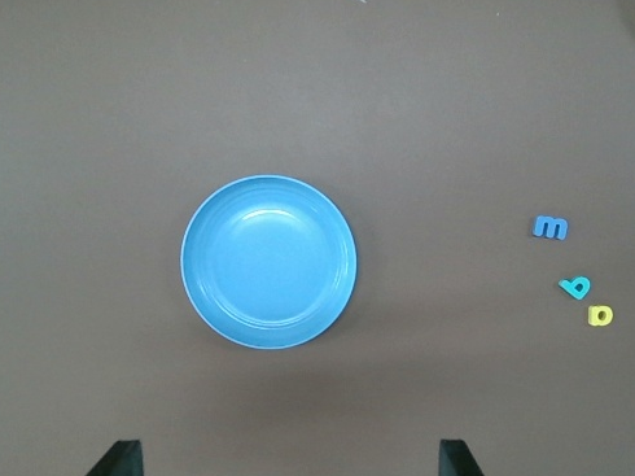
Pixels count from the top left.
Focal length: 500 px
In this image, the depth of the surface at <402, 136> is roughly 58 cm.
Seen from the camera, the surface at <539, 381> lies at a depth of 59 cm.
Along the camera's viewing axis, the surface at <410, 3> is 57 cm out.
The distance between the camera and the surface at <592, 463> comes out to 60 cm.
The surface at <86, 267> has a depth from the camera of 60 cm.
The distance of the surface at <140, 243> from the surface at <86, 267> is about 7 cm.
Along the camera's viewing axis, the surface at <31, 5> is 58 cm out.
